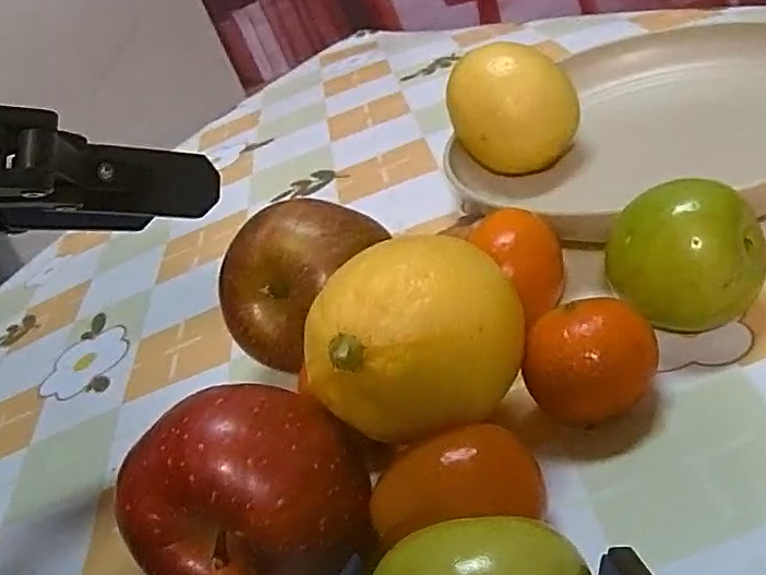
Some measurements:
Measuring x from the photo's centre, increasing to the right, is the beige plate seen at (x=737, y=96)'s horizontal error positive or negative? positive
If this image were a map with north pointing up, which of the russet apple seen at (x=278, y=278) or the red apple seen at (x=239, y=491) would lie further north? the russet apple
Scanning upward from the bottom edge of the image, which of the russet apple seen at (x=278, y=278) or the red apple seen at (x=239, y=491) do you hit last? the russet apple
